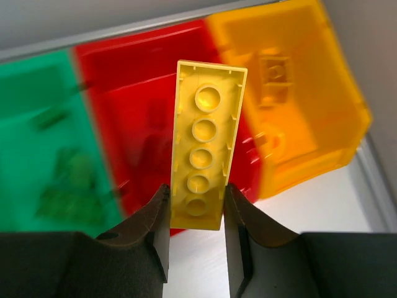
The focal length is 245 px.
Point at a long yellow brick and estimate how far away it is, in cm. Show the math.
Location: (205, 142)
Edge pixels: (173, 143), (233, 148)
Span in pixels = √((233 − 173)² + (148 − 143)²) = 60 px
True span ≈ 3.0 cm
Distance = focal length × true span ÷ span in pixels = 245 × 3.0 ÷ 60 = 12.2 cm
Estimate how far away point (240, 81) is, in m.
0.112
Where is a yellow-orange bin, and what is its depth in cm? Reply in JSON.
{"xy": [316, 100], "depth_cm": 27.6}
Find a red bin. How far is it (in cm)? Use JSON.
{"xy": [137, 81], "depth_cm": 27.2}
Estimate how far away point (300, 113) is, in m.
0.299
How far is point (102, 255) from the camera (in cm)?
4.4
